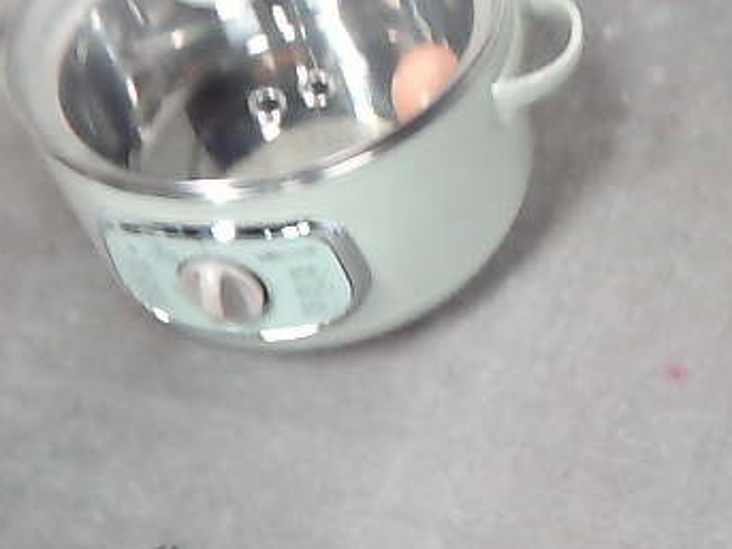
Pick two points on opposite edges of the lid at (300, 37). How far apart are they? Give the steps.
Real size ~ 23.1 cm
Edge pixels: (11, 37), (494, 37)
Size in pixels = 494 - 11 = 483 px
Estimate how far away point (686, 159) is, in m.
0.561
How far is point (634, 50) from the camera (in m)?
0.612
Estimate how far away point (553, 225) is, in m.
0.545
